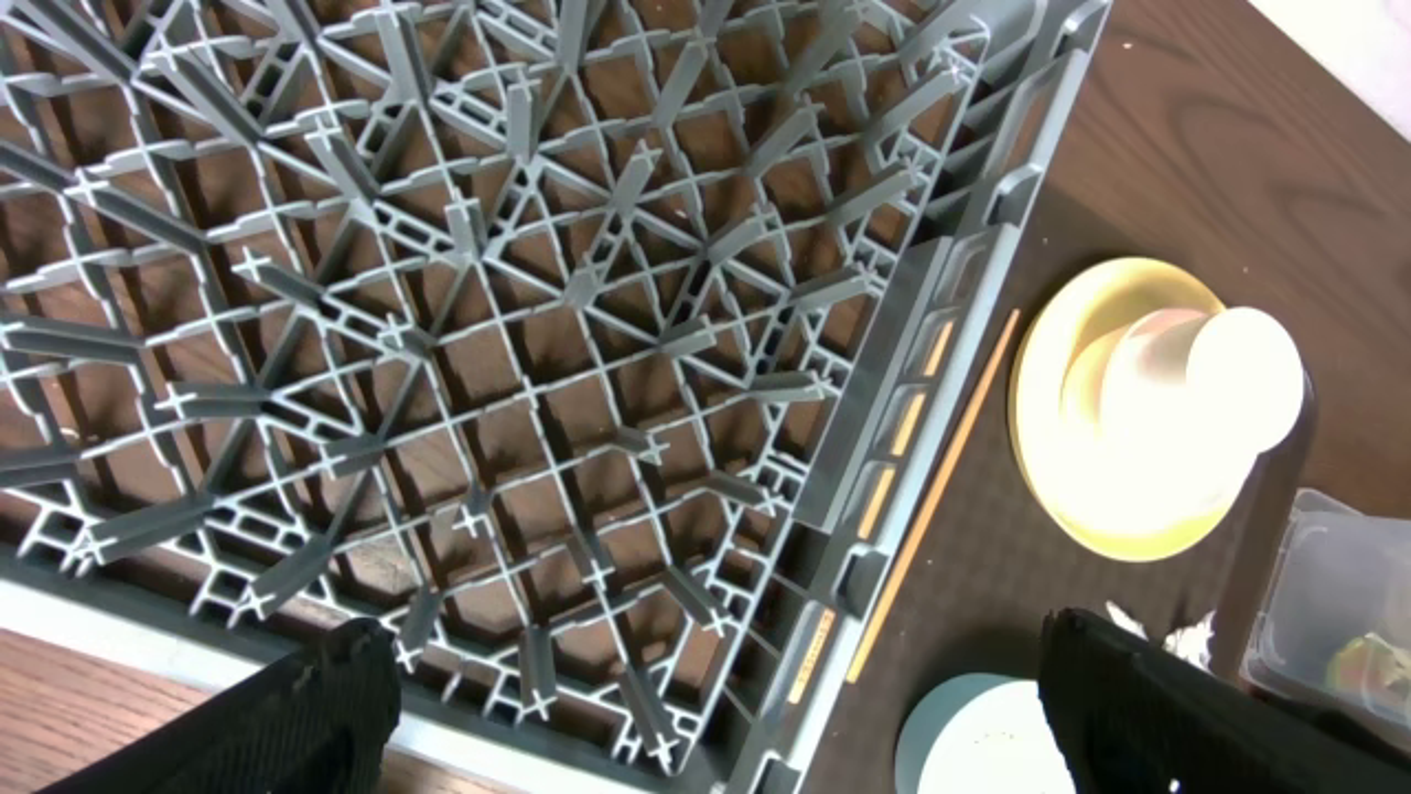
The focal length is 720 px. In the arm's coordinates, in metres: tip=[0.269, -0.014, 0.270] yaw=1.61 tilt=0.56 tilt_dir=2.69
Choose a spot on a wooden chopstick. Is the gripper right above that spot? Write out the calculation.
Wooden chopstick: at (993, 365)
Spot straight below the gripper: (549, 480)
Error right in the image: about 0.257 m
Error up in the image: about 0.066 m
Image right, in the arm's axes = (cos(yaw), sin(yaw)) = (cos(1.61), sin(1.61)) = (-0.039, 0.999)
Image up, in the arm's axes = (-sin(yaw), cos(yaw)) = (-0.999, -0.039)
Move = error right * image right + error up * image up = 0.257 * (-0.039, 0.999) + 0.066 * (-0.999, -0.039) = (-0.076, 0.254) m
Goal = tip + move = (0.269, -0.014) + (-0.076, 0.254) = (0.193, 0.240) m
Length of the move = sqrt((-0.076)^2 + 0.254^2) = 0.265 m
Lined up (within 0.02 m)? 0.265 >= 0.02, so no
